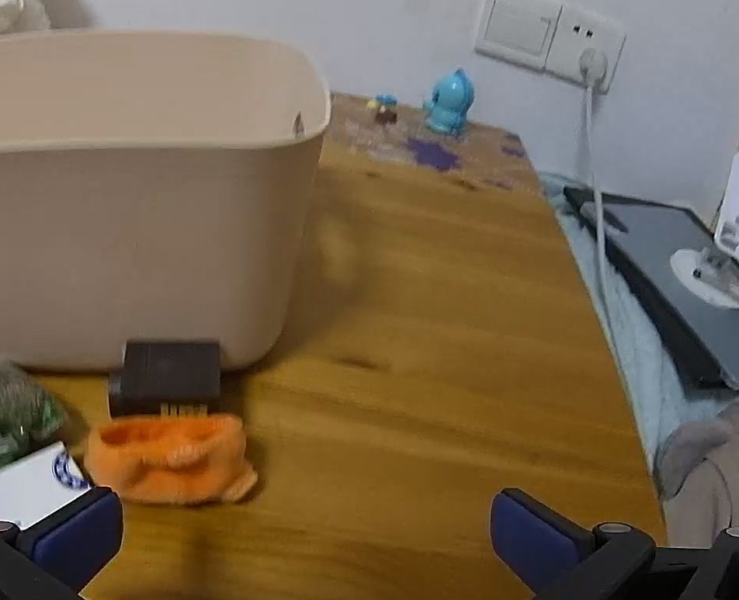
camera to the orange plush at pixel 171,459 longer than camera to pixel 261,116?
no
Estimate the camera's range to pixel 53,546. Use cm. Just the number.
8.6
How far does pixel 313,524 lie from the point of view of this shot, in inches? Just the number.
8.3
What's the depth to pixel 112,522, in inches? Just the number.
4.3
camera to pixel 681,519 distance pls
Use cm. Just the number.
38.6
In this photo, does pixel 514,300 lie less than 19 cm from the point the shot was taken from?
no
